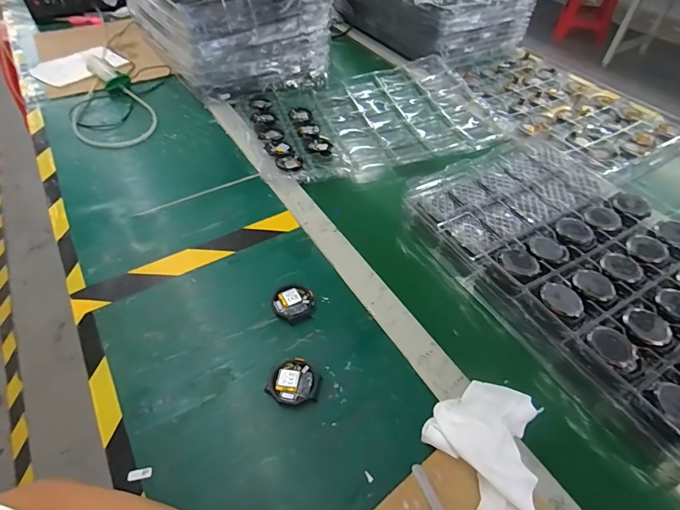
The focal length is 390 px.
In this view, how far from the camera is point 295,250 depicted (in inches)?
20.94

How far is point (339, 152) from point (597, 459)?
566 mm

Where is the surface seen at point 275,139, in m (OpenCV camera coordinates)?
(-0.113, -0.200, 0.699)

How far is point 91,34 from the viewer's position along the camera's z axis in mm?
1052

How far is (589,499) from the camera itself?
15.54 inches

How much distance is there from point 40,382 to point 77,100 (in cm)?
90.2

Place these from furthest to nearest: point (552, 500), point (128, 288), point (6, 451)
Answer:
point (6, 451)
point (128, 288)
point (552, 500)

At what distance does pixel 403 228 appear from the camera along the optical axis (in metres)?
0.601

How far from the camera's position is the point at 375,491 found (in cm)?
33.6

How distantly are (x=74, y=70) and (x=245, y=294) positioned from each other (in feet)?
2.498

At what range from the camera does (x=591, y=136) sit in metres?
0.735

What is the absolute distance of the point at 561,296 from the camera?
1.422 feet

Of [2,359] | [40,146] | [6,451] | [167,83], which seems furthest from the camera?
[2,359]

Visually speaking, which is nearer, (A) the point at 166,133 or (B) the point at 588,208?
(B) the point at 588,208

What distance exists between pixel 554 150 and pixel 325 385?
0.553 meters

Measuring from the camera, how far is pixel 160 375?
411mm

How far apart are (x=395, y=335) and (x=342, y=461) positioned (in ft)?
0.489

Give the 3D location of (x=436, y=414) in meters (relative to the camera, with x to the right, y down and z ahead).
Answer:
(0.092, 0.153, 0.363)

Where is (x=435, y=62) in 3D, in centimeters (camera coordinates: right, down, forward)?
(21.2, -42.2, 88.1)

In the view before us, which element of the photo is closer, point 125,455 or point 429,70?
point 125,455

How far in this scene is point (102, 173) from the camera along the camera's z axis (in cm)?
65.3

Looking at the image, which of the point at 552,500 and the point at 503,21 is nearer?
the point at 552,500

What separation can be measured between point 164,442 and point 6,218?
74.09 inches
